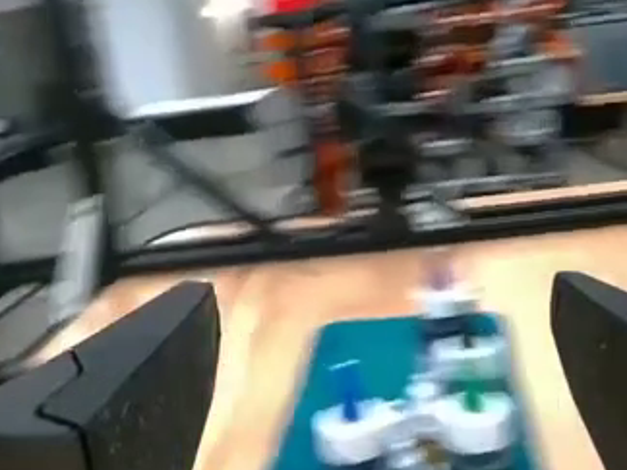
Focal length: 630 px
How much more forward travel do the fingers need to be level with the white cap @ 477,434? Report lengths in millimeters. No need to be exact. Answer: 114 millimeters.
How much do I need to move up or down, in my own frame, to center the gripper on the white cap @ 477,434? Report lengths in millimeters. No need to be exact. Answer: 134 millimeters down.
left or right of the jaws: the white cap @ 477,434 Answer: Right.
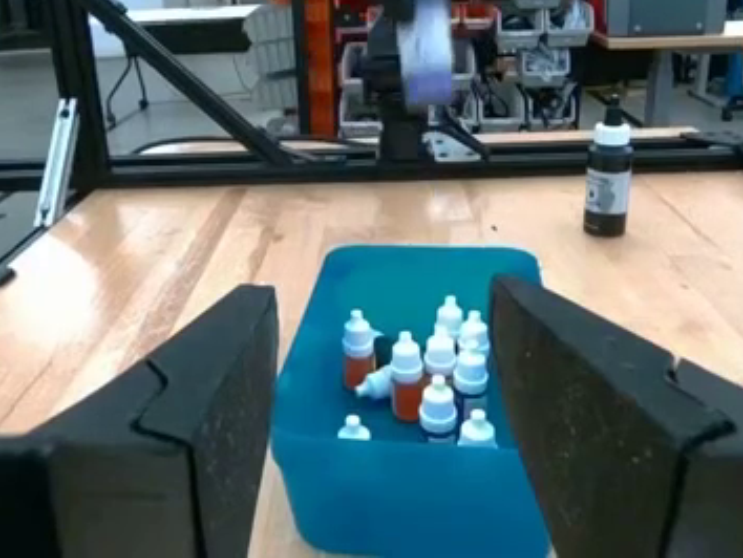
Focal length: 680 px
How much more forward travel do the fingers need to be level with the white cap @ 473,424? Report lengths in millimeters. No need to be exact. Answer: 182 millimeters.
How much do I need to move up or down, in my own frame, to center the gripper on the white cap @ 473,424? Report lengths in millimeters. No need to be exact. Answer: 178 millimeters down.
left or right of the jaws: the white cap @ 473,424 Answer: Right.
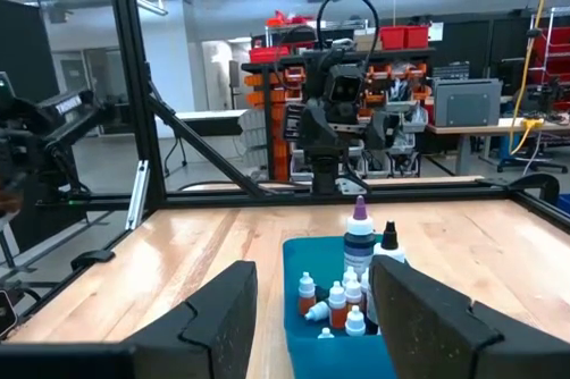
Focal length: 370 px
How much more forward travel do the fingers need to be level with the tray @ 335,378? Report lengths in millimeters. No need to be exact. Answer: 119 millimeters.
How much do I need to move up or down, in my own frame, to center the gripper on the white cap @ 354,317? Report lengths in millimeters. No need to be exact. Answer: 164 millimeters down.
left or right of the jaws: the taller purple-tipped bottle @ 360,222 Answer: Right.
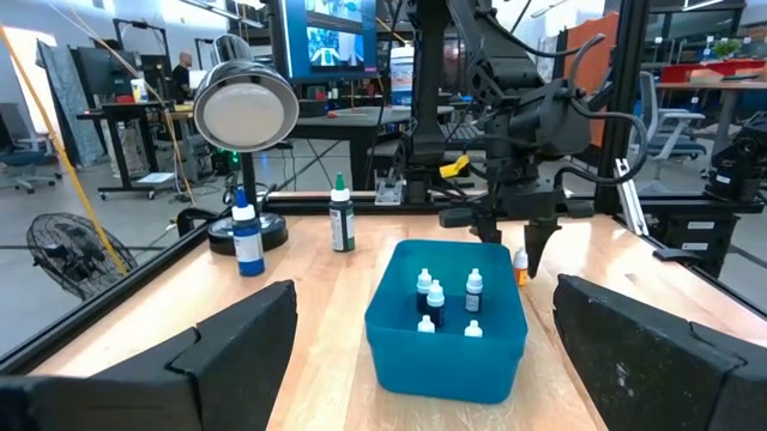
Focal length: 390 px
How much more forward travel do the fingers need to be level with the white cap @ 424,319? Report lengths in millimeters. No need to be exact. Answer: 237 millimeters.
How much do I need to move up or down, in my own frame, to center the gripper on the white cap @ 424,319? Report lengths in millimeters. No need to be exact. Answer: 172 millimeters down.
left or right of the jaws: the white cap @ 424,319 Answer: Right.
